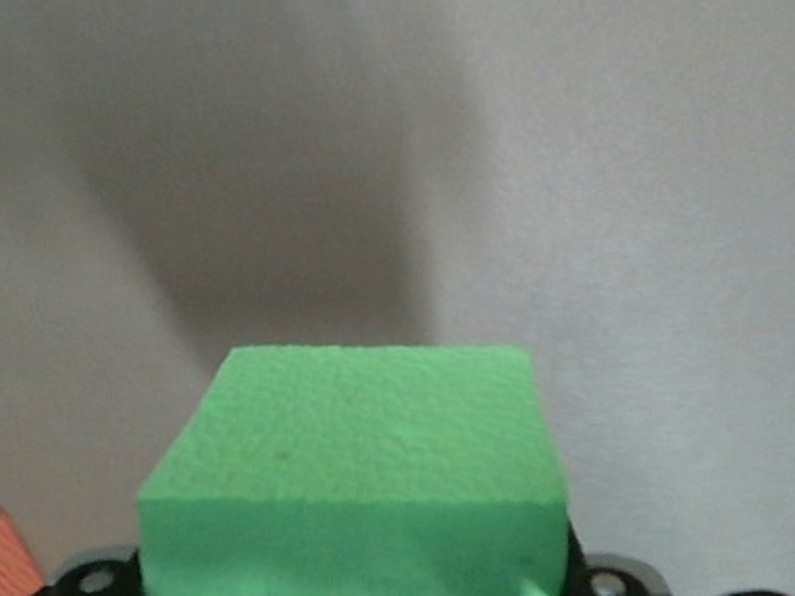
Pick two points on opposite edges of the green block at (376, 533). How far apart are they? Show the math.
Actual span ≈ 5.8 cm
Edge pixels: (142, 533), (565, 533)
Apparent span = 565 − 142 = 423 px
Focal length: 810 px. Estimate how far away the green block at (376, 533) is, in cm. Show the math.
Distance = focal length × actual span / apparent span = 810 × 5.8 / 423 = 11.1 cm
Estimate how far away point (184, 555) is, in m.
0.110
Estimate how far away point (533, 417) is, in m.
0.135
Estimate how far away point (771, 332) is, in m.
0.234
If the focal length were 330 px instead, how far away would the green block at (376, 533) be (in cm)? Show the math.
Distance = focal length × actual span / apparent span = 330 × 5.8 / 423 = 4.5 cm
